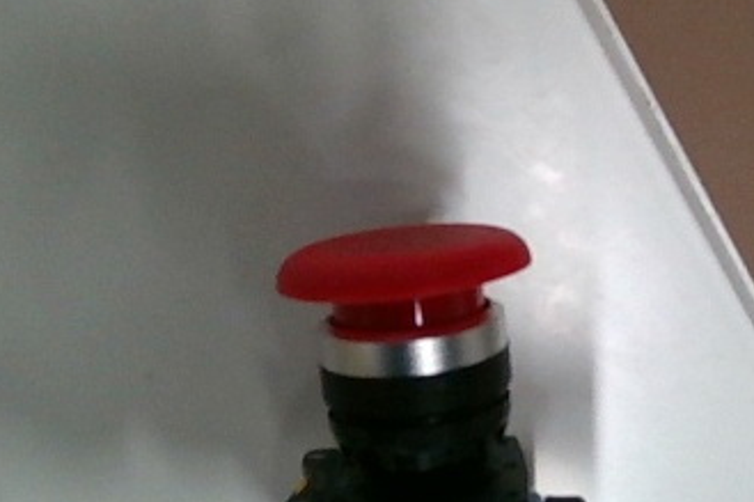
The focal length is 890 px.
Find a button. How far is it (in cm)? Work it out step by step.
Position in the image: (402, 267)
Endpoints: (280, 292), (504, 275)
Apparent span = √((504 - 280)² + (292 - 275)²) = 225 px
Physical span ≈ 3.3 cm
Depth = focal length · physical span / apparent span = 890 · 3.3 / 225 = 13.1 cm
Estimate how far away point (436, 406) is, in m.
0.128
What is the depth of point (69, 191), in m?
0.162
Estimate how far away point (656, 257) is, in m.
0.177
